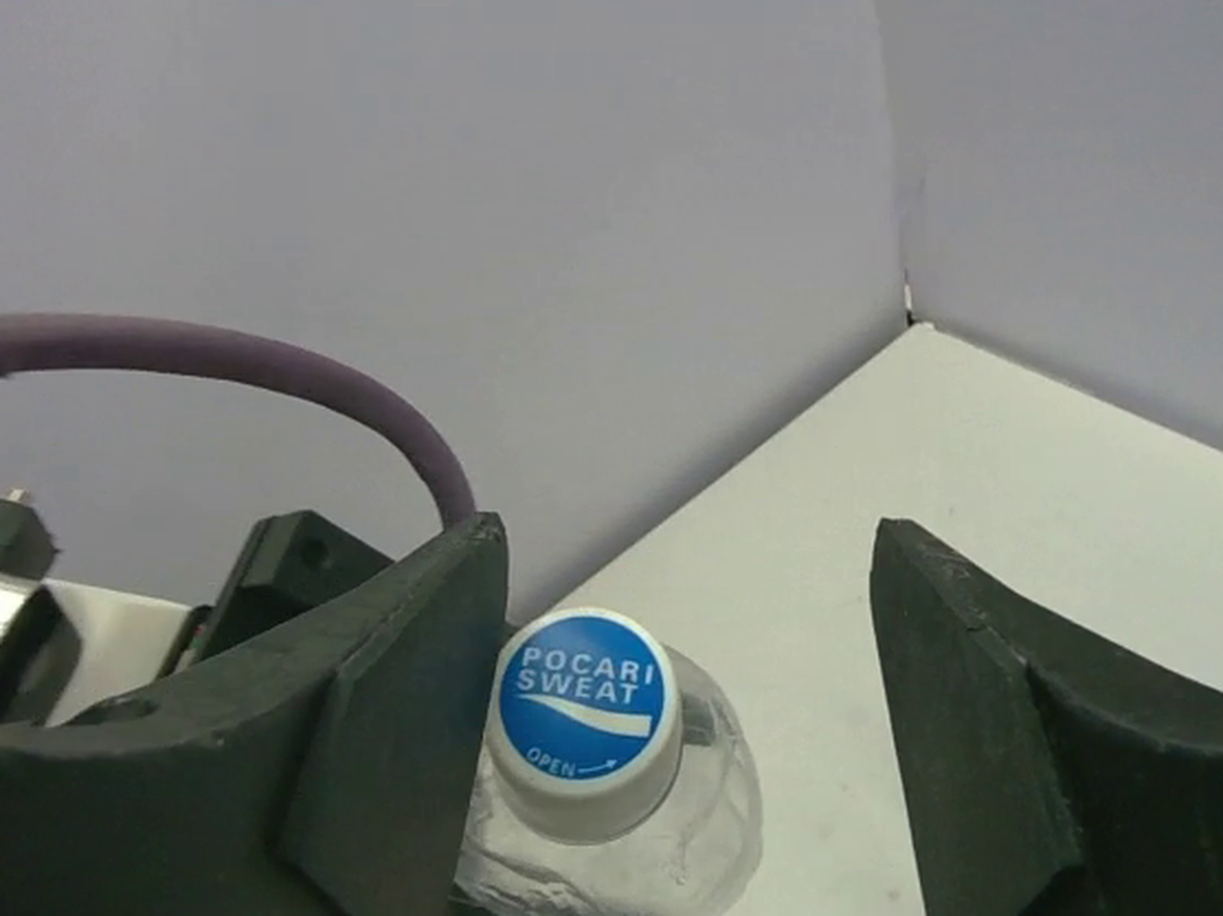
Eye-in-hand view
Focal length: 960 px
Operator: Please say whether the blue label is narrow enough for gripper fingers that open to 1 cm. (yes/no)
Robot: no
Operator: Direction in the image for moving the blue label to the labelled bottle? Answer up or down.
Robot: down
